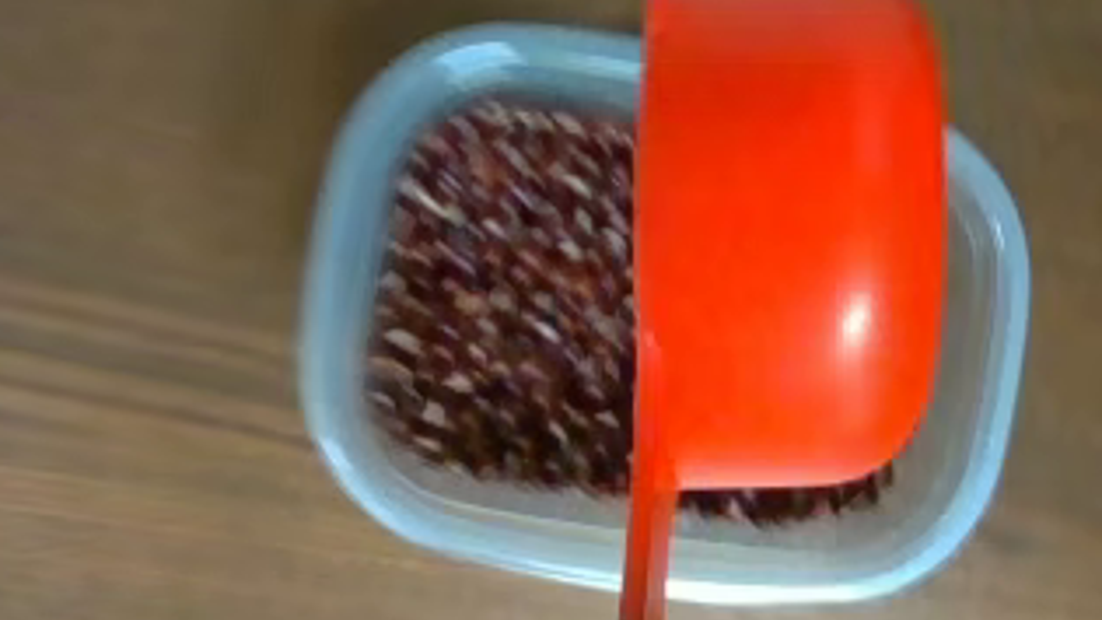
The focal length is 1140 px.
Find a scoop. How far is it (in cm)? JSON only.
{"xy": [788, 99], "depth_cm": 9.7}
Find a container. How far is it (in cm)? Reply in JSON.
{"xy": [851, 555], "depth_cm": 26.6}
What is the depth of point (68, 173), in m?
0.296
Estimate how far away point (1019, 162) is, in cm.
34.7
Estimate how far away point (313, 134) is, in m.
0.308
